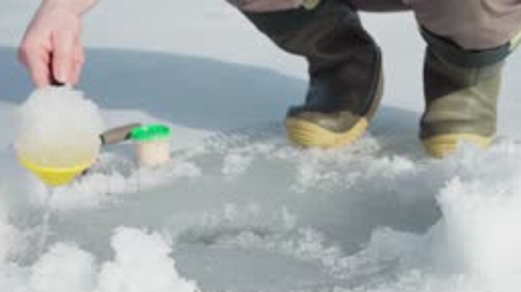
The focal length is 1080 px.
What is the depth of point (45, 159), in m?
1.69
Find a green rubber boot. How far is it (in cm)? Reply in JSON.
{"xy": [329, 69], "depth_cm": 228.8}
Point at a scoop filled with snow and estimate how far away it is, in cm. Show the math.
Position in the image: (57, 134)
Opposite edges: (53, 185), (61, 88)
Apparent span = sqrt((61 - 53)^2 + (185 - 88)^2) = 97 px
True span: about 15.3 cm
Distance = focal length * true span / apparent span = 1080 * 15.3 / 97 = 170.4 cm
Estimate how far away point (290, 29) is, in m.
2.19
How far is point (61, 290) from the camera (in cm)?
152.9
